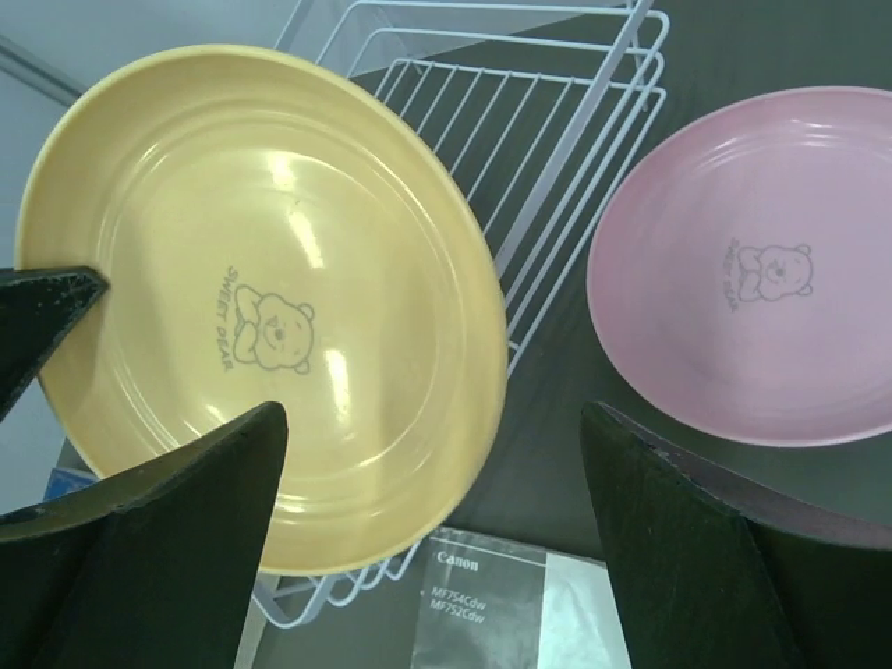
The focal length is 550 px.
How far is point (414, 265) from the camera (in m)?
0.191
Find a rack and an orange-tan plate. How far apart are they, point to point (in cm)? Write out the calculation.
Rack: at (537, 138), depth ~ 41.1 cm
Orange-tan plate: at (289, 250), depth ~ 20.7 cm
Difference across the image ~ 17.4 cm
Depth difference = 41.1 - 20.7 = 20.4 cm
Distance = sqrt(difference across the image**2 + depth difference**2) = sqrt(17.4**2 + 20.4**2) = 26.8 cm
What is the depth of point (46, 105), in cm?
70.4
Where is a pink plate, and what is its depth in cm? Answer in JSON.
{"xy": [742, 257], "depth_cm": 30.6}
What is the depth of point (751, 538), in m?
0.068
